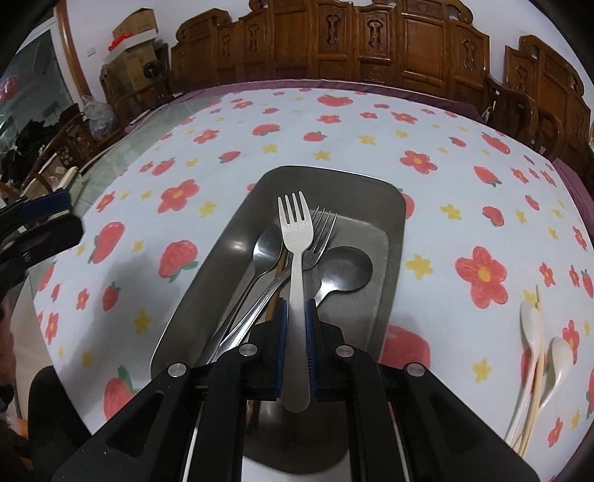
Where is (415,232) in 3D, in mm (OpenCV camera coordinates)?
(119, -18, 205)

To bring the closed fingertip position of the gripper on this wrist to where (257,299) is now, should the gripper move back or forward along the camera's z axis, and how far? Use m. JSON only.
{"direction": "forward", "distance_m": 0.051}

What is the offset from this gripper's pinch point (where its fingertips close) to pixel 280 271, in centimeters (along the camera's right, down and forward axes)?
(-1.4, -1.9, 6.2)

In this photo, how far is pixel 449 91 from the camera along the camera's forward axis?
703 millimetres

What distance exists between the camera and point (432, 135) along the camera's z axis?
1.041 ft

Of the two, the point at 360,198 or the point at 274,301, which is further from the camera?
the point at 360,198

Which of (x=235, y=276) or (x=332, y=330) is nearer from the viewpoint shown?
(x=332, y=330)

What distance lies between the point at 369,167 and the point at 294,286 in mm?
209

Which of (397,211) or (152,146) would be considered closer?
(397,211)

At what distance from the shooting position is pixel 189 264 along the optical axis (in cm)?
21.4

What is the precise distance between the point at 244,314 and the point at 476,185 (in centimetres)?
33.2

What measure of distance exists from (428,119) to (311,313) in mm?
477

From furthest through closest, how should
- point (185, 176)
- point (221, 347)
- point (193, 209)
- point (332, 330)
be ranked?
point (185, 176) → point (193, 209) → point (221, 347) → point (332, 330)

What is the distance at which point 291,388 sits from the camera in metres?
0.09

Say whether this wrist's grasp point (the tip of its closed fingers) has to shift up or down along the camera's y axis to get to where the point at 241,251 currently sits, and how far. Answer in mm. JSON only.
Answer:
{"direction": "up", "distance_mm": 36}

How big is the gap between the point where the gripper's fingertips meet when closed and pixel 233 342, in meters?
0.07

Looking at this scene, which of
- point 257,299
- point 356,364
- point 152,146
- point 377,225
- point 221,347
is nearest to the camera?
point 356,364

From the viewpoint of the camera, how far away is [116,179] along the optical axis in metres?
0.38

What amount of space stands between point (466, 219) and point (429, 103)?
850 millimetres

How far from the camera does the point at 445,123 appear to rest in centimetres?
35.1

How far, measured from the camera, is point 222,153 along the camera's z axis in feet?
1.10

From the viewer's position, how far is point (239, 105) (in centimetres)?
48.6

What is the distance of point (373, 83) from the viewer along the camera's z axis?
2.847ft

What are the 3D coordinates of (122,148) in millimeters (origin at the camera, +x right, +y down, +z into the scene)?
(-541, -317, 508)

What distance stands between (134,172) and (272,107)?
333 millimetres

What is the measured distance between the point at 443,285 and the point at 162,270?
276mm

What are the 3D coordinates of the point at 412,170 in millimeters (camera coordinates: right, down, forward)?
(155, -106, 261)
